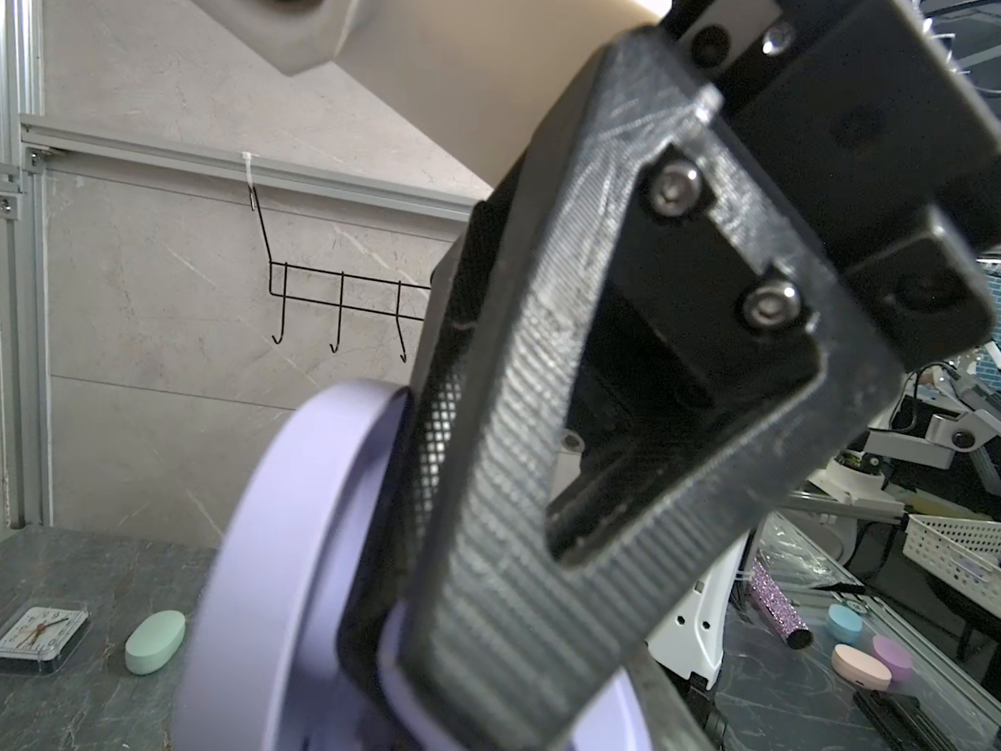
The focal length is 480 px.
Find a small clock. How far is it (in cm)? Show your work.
Location: (39, 637)
Opposite edges: (37, 603), (37, 673)
Size in the image = 673 - 603 = 70 px
True size: about 6.6 cm
Distance = focal length * true size / size in the image = 480 * 6.6 / 70 = 45.3 cm
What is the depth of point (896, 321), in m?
0.072
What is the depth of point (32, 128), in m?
0.568
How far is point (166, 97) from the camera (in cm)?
58.9
